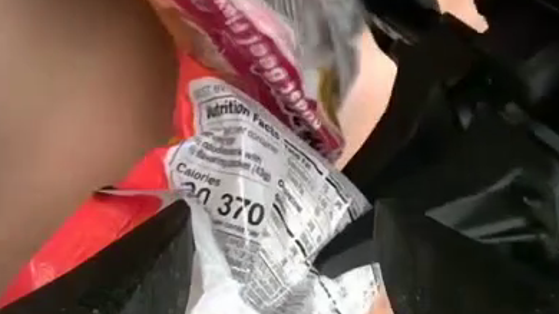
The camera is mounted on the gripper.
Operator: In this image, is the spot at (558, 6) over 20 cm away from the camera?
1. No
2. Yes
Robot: 1.
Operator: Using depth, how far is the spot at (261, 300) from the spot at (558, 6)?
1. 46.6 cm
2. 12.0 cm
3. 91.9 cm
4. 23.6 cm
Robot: 2.
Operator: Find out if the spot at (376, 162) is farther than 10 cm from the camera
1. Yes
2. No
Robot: 1.
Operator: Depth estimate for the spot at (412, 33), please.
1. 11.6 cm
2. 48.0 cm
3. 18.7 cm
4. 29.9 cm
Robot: 3.
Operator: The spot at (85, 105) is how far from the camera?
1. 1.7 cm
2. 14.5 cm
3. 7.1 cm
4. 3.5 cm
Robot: 2.
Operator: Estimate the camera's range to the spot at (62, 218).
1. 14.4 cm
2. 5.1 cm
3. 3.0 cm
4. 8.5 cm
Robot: 1.
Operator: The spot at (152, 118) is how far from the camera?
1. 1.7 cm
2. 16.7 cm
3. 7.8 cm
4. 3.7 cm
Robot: 2.
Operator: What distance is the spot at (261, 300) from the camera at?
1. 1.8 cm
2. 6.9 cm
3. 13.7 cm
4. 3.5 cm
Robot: 3.
